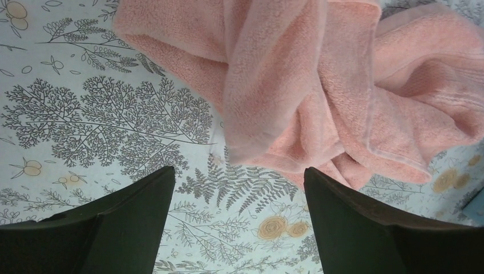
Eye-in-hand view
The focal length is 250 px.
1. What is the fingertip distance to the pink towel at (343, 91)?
0.113 meters
